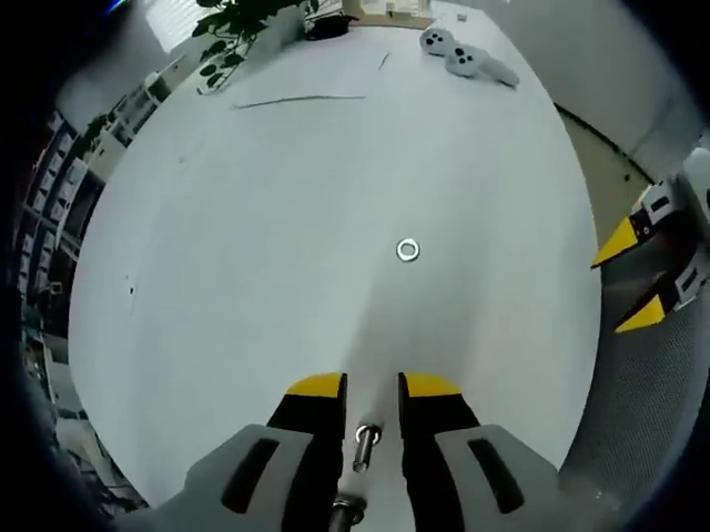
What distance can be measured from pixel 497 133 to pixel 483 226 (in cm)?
14.6

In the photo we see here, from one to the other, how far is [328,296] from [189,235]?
0.198 m

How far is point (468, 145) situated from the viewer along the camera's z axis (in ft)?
0.715

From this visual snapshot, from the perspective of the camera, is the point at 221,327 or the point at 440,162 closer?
the point at 221,327

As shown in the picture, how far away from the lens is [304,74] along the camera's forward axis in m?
0.298

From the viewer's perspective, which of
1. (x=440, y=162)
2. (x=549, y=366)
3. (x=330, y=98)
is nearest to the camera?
(x=549, y=366)

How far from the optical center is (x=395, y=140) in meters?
0.226

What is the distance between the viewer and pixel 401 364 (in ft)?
0.547

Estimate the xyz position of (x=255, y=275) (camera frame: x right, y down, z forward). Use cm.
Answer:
(-10.2, 0.5, 19.7)

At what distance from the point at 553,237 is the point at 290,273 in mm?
257

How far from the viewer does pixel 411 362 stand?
16.6cm

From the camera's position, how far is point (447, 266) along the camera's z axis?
0.184 m

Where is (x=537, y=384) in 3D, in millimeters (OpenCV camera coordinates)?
(150, 101, 147)

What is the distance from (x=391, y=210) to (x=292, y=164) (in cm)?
12.4

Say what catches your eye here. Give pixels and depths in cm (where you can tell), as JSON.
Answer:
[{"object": "white round table", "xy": [254, 243], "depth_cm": 20.6}, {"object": "small metal washer", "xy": [407, 249], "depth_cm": 19.1}, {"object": "grey mesh chair", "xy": [655, 409]}, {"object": "potted plant", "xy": [239, 28]}]

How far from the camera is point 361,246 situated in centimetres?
19.5

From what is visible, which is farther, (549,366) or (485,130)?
(485,130)

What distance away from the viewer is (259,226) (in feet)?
0.693
